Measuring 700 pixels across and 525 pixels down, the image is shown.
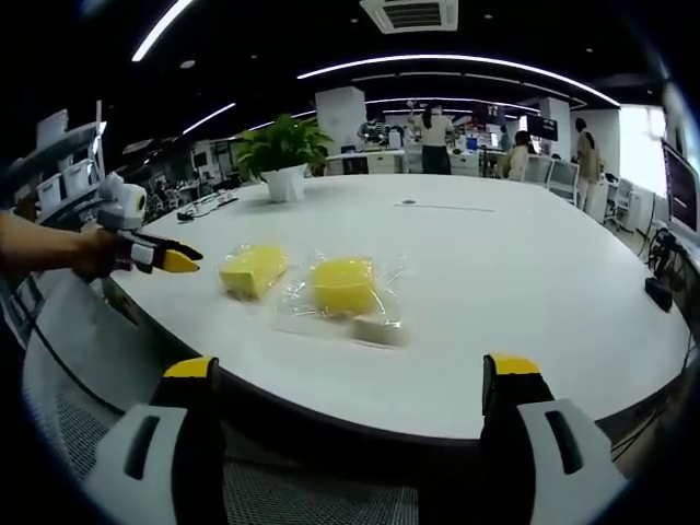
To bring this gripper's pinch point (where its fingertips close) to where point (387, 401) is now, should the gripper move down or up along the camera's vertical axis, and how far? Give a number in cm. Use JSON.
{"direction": "down", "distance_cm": 6.5}

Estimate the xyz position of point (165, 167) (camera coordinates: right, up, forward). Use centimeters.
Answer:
(-495.6, 238.7, 427.5)

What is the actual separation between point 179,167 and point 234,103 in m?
2.336

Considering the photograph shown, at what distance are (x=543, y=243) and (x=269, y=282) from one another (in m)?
0.525

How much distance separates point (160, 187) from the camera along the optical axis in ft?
13.990

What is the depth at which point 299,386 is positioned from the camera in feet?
0.602

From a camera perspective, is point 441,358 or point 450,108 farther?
point 450,108

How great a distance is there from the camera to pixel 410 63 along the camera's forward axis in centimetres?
339.1

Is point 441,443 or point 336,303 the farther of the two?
point 336,303

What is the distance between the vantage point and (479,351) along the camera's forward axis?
0.624 ft

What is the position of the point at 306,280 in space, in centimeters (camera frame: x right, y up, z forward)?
(-6.8, -3.5, 34.0)

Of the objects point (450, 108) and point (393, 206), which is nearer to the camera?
point (393, 206)

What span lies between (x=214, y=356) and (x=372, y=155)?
3.356 meters

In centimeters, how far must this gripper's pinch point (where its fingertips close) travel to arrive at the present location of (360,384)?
7.9

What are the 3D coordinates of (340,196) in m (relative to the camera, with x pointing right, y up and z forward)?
(-0.039, 0.213, 0.782)

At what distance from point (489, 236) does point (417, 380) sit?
0.350 meters

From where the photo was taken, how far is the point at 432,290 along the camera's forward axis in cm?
28.7

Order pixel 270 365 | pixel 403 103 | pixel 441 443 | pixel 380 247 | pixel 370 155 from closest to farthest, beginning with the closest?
pixel 441 443 → pixel 270 365 → pixel 380 247 → pixel 370 155 → pixel 403 103

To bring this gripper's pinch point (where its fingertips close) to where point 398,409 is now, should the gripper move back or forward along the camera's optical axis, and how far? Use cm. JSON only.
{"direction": "forward", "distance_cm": 2.7}

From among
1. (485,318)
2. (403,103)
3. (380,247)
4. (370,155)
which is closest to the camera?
(485,318)

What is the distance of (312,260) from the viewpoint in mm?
392

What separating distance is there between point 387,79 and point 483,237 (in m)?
5.893

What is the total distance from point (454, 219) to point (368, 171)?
305.2 cm

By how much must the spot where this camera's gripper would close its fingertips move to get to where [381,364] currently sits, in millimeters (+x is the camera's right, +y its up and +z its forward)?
(16, -45, 71)

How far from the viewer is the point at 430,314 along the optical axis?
9.82 inches

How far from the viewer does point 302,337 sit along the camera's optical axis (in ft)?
0.786

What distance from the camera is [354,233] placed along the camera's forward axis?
1.568 feet
